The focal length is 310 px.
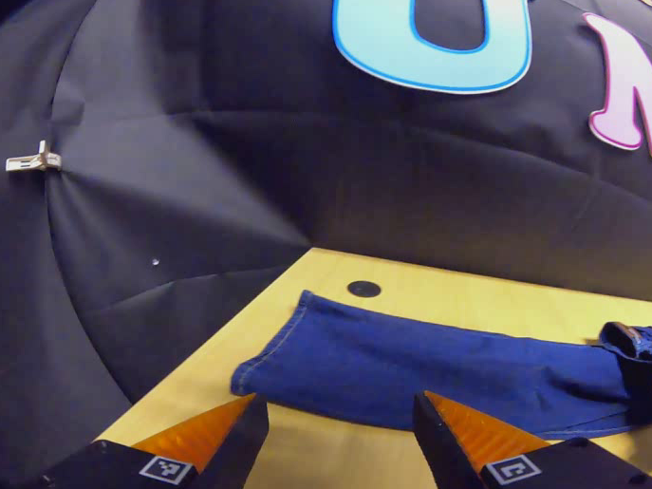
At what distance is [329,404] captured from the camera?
0.838 ft

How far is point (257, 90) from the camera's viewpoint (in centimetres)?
42.1

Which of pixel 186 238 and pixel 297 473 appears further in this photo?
pixel 186 238

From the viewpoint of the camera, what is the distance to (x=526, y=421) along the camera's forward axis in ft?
0.687

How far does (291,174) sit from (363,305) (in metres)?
0.280

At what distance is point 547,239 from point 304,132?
1.552 ft

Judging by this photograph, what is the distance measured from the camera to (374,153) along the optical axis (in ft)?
1.479

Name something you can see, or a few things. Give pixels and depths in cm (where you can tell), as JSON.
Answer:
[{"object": "black cloth wall", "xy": [268, 162], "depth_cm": 51.1}, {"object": "small pale clip", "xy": [33, 162]}]

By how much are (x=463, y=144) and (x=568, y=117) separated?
182 mm

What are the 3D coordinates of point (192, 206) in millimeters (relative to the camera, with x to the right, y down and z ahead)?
(-247, -82, 519)

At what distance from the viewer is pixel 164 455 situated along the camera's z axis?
0.070 metres

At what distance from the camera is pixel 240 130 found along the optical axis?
1.568 ft

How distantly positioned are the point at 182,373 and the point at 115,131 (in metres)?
0.455

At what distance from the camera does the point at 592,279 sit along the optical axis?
0.449m

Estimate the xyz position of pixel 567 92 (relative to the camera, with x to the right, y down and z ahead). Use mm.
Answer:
(335, -256, 275)

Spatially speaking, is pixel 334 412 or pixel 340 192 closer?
pixel 334 412

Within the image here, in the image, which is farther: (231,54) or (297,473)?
(231,54)

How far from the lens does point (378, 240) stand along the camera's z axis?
1.890ft
